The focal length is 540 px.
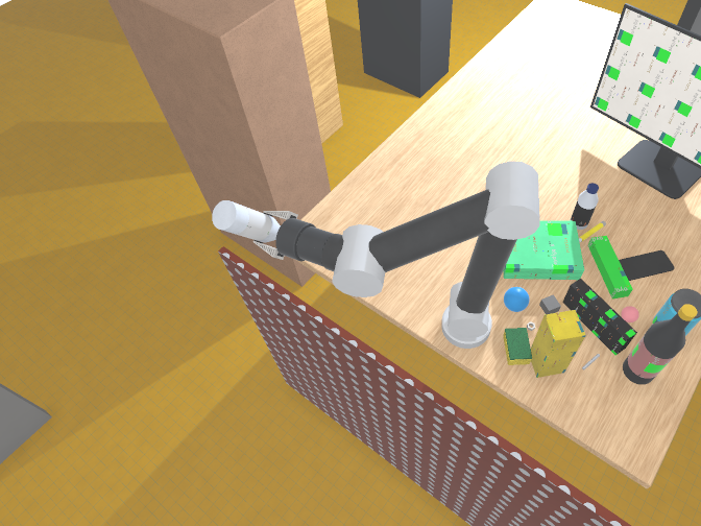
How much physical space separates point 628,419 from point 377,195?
94.0 cm

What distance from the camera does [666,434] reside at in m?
1.19

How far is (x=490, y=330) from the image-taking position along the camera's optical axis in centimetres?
136.1

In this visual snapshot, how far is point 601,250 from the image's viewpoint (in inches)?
56.67

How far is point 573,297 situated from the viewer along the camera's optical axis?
1.35 metres

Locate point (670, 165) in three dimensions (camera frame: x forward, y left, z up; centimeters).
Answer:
(160.1, -100.0, 30.5)

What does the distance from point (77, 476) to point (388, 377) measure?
1.47 meters

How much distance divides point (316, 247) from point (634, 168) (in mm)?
1155

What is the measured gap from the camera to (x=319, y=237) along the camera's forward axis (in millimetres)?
1071

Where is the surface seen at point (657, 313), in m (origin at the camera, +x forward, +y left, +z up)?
(1.317, -0.789, -0.130)

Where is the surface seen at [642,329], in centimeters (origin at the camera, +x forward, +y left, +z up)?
(133.7, -75.8, -17.2)

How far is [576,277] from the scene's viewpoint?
4.684ft

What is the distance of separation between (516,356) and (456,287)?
0.23 metres

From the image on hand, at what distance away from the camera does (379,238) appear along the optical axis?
1.01 metres

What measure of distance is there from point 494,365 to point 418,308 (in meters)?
0.25

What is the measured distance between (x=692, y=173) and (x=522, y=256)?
67.2cm

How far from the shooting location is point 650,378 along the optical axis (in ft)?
4.01

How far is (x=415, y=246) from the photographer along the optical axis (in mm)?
989
